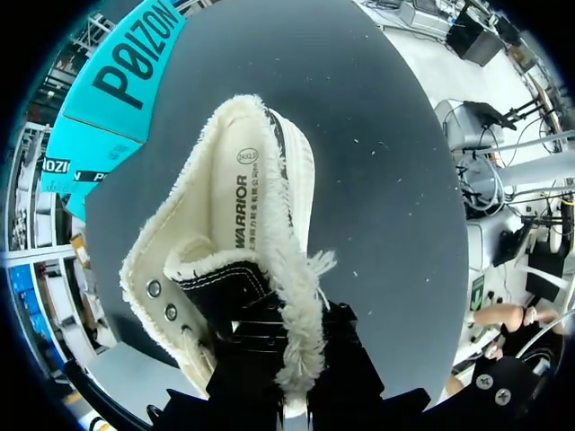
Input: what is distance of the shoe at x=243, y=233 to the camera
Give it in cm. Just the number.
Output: 10.3
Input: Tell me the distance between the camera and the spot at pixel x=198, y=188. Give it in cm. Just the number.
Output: 10.0
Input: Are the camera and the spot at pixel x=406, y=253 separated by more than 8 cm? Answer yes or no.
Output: Yes
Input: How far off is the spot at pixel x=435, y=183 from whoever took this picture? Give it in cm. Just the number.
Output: 14.5
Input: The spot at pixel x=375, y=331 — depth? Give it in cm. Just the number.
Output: 15.5
